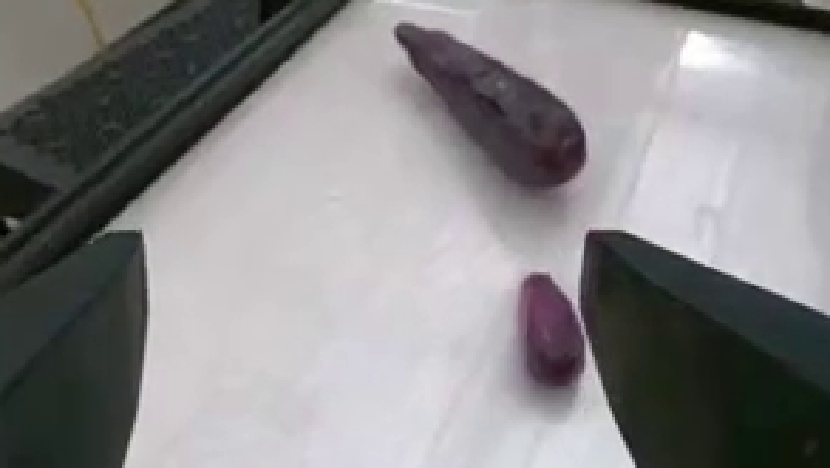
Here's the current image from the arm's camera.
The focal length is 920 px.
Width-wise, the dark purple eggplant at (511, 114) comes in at 4.0 centimetres.
